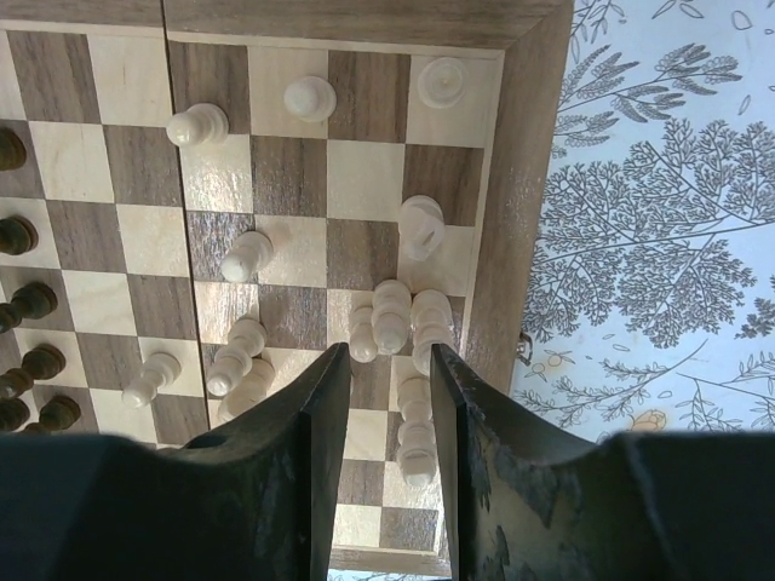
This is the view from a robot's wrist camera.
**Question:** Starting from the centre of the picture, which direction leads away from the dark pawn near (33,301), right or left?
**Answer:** right

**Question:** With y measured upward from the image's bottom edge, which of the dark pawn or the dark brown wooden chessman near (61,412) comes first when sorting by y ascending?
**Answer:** the dark brown wooden chessman

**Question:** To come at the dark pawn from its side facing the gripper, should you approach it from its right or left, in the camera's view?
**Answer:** right

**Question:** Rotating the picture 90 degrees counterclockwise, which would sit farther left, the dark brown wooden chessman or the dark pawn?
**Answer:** the dark pawn

